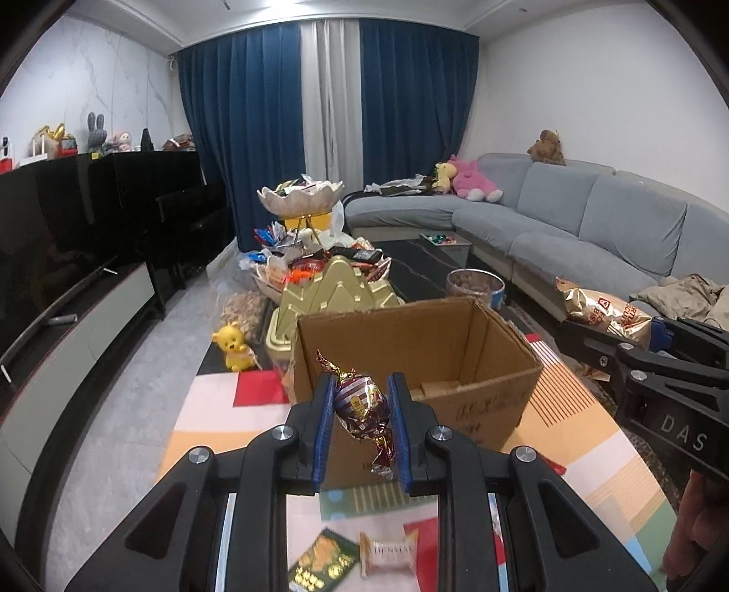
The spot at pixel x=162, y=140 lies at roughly 178.0cm from the camera.
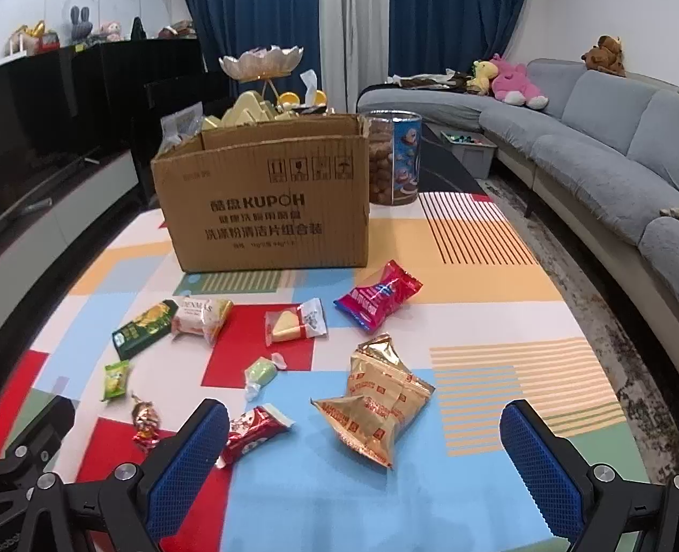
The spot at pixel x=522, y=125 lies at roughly 124.5cm from the camera.
